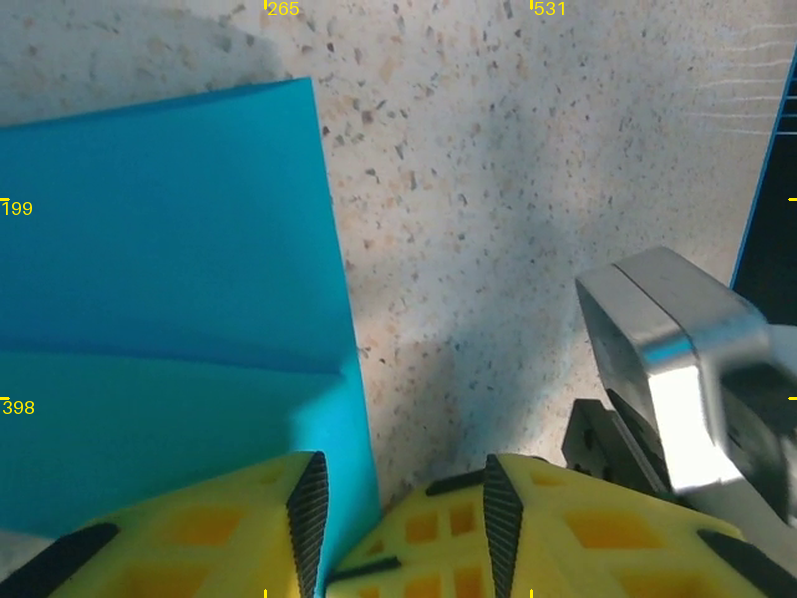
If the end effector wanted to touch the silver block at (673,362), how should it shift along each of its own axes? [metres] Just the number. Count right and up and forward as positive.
[0.049, 0.022, 0.007]
